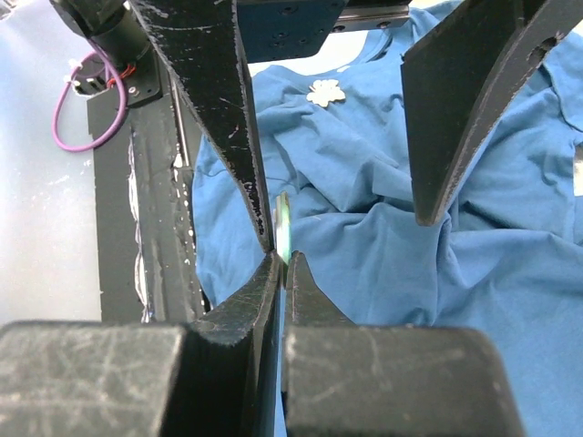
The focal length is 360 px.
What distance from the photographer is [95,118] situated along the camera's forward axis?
0.49 m

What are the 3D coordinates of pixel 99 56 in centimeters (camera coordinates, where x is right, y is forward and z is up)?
(-30.2, 53.8, 24.2)

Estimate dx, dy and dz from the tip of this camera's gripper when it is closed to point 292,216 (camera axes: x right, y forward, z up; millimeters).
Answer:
(0, 194, 19)

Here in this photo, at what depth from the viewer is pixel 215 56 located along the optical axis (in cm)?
8.3

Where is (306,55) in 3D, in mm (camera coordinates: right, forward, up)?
(3, 150, 67)

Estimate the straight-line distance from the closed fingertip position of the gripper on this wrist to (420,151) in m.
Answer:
0.07

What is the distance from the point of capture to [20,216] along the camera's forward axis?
45.8 centimetres

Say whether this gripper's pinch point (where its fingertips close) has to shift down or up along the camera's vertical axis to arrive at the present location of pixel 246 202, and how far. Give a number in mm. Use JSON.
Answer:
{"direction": "up", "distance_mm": 23}

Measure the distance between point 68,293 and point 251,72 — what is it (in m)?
0.34

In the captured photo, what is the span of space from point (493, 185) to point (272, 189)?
217 mm

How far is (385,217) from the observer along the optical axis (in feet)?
0.90

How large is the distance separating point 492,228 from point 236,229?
0.25 meters

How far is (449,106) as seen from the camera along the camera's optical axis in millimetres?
129

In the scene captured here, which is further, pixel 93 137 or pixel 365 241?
pixel 93 137

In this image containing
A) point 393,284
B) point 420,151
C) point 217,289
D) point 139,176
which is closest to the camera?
point 420,151

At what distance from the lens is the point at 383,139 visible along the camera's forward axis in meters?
0.37

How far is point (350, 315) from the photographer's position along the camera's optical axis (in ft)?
1.01

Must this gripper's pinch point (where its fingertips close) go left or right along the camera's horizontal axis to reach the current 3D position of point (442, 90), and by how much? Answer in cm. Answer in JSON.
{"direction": "right", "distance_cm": 5.9}

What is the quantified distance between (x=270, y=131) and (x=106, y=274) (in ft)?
0.79

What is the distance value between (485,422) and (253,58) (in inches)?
5.77

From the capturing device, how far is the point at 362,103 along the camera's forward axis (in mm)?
394

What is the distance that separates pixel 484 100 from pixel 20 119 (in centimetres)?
64.2

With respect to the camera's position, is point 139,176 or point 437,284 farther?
point 139,176

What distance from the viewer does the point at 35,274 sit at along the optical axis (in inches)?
16.48

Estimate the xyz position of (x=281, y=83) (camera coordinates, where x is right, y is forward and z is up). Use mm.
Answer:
(-21, 418, 156)

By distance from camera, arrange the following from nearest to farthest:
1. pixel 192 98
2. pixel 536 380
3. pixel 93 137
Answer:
1. pixel 192 98
2. pixel 536 380
3. pixel 93 137

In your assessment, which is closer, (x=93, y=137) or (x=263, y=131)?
(x=263, y=131)
